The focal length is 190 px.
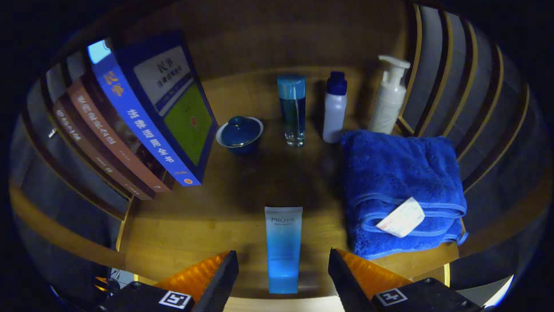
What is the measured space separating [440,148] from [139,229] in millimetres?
497

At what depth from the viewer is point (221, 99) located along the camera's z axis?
0.326m

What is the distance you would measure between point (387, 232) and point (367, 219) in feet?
0.101

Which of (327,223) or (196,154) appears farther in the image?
(196,154)

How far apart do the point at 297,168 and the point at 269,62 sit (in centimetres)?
20.4

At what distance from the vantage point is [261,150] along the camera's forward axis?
0.327m

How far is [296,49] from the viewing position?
254 mm

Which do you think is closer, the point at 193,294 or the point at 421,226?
the point at 193,294

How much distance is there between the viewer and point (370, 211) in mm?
149

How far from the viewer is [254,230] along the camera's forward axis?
0.227 metres

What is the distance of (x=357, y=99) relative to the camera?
1.076 feet

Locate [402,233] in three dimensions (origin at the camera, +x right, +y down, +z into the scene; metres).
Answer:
(0.122, 0.081, 0.137)

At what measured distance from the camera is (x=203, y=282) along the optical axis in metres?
0.079

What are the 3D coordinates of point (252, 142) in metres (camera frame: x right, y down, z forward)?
(-0.040, -0.025, 0.298)

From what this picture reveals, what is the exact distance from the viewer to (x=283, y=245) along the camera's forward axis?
0.205m

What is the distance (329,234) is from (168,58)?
34.8 cm

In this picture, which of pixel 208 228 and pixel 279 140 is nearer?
pixel 208 228

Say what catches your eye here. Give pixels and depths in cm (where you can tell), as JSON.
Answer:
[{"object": "folded blue towel", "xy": [400, 190], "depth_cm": 16.1}, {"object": "blue cap", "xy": [336, 84], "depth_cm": 23.2}, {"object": "wooden countertop", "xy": [187, 230], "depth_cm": 23.2}, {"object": "blue lidded bowl", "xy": [240, 133], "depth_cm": 29.7}, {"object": "blue-and-white tube", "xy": [283, 250], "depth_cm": 20.0}, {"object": "clear blue bottle", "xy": [291, 110]}]
